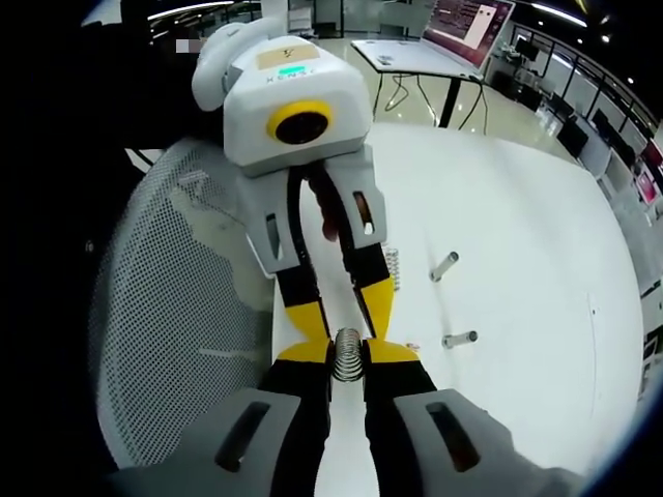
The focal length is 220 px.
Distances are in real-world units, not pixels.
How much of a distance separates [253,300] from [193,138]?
8.12 inches

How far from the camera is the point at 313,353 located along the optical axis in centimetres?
9.3

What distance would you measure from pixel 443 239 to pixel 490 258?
82 mm

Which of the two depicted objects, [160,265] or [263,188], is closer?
[263,188]

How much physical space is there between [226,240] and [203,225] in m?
0.04

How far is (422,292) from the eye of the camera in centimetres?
24.9

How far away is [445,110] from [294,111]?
810 mm

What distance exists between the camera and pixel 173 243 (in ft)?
0.54

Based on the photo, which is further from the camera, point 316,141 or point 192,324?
point 192,324

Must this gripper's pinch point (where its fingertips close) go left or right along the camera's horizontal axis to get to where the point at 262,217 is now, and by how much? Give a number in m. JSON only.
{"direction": "left", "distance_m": 0.048}

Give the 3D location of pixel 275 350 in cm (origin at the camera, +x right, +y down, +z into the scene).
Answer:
(-7.3, 11.8, 22.0)

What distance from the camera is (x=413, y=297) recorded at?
24.6cm

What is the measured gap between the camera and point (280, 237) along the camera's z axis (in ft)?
0.40

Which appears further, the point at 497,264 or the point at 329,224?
the point at 497,264

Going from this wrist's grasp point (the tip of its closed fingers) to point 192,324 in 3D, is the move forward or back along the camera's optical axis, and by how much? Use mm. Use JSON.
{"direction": "forward", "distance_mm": 43}

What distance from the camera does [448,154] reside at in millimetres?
382

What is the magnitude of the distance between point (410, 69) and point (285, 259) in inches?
17.24

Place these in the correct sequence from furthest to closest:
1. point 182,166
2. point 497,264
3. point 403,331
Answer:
point 497,264, point 403,331, point 182,166

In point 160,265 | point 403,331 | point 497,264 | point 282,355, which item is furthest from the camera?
point 497,264

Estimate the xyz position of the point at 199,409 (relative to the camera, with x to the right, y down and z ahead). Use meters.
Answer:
(-0.141, 0.164, 0.138)

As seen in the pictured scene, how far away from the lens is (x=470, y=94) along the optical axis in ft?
6.94

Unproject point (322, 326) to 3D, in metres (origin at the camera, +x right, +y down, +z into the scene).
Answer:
(-0.011, 0.050, 0.129)

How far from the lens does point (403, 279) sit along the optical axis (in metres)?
0.26

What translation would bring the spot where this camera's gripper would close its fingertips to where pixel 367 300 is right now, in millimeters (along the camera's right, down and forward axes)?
(13, -28, 6)

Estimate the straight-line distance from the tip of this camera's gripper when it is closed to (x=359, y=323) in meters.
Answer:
0.11

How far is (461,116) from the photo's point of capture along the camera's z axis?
170.1cm

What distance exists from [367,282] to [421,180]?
277 millimetres
